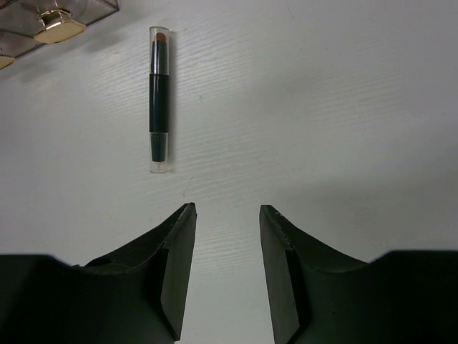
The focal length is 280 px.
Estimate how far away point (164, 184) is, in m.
0.266
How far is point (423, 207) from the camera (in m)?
0.219
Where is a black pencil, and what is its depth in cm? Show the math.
Location: (159, 99)
Edge pixels: (159, 27), (159, 173)
Apparent size = 173 - 27 = 146 px
True size ≈ 12.2 cm
Depth = focal length × true size / apparent size = 280 × 12.2 / 146 = 23.4 cm
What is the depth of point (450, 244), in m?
0.220
